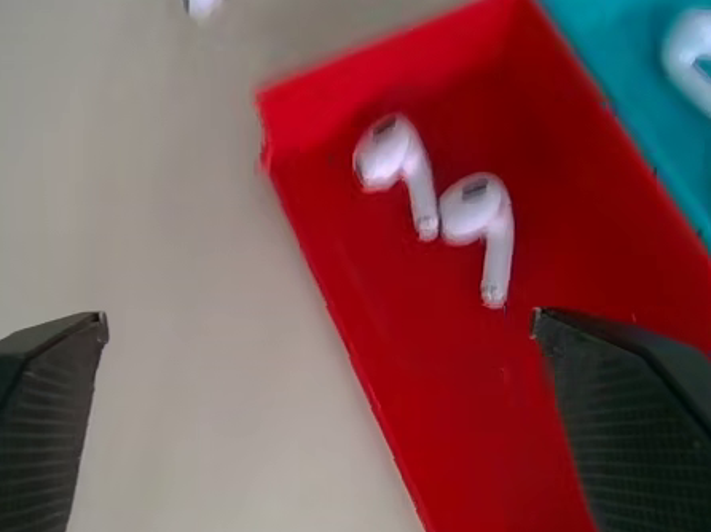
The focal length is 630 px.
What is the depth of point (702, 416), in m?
0.06
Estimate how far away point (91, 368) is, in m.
0.10
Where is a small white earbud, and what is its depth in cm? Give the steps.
Position in the image: (702, 34)
Edges: (695, 103), (704, 10)
Span in the image = sqrt((704 - 695)^2 + (103 - 10)^2) = 93 px
True span ≈ 3.2 cm
Distance from the camera = focal length * true span / span in the image = 630 * 3.2 / 93 = 21.7 cm
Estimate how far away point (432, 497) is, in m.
0.17
